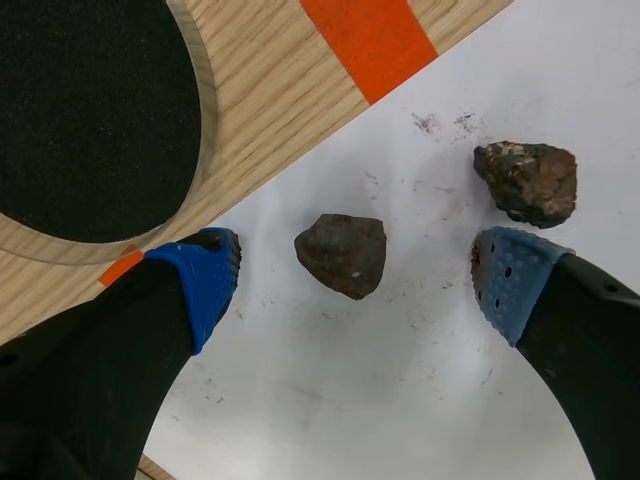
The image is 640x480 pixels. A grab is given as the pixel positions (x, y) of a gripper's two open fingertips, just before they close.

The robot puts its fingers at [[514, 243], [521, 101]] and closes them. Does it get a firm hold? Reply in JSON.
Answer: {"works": true}

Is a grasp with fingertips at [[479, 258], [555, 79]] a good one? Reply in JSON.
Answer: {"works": true}

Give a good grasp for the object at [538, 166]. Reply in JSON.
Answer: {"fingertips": [[460, 236], [580, 99]]}

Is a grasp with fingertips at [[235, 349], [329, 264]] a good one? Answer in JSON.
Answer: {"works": false, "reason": "finger_hits_object"}

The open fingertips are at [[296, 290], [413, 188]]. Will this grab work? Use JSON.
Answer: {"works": true}

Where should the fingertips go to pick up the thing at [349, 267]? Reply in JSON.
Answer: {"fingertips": [[300, 290], [403, 182]]}

